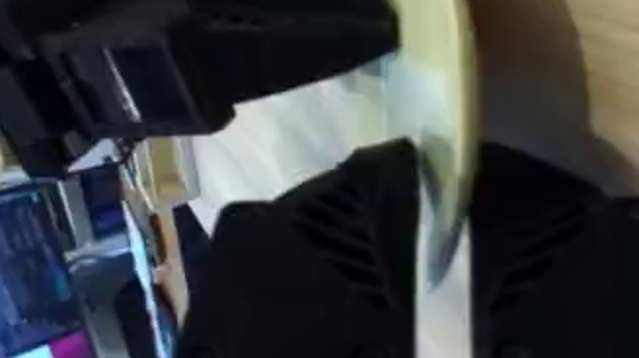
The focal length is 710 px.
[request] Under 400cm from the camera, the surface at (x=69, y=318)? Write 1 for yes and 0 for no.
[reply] 1
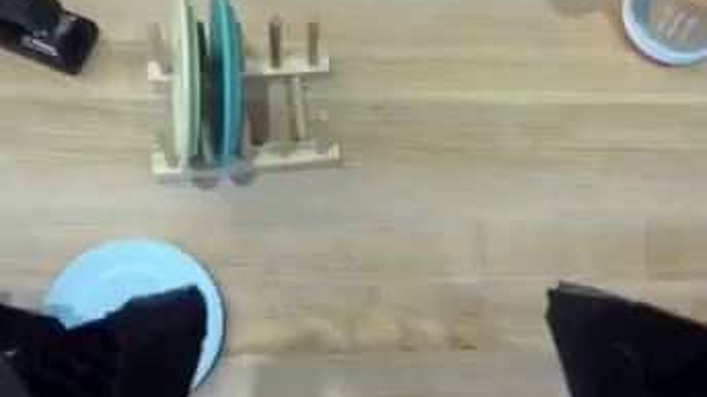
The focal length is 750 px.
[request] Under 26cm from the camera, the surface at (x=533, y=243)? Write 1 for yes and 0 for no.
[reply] 0
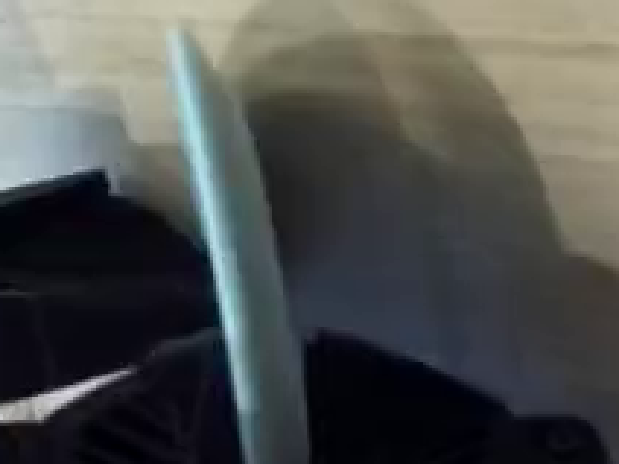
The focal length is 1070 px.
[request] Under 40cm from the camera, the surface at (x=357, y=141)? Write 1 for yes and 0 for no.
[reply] 1
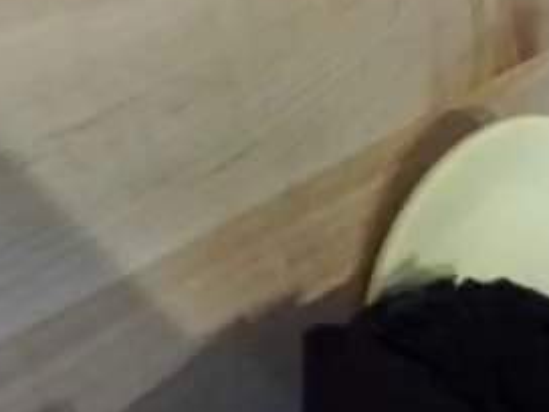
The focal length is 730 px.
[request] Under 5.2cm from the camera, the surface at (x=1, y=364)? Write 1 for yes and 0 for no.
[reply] 0
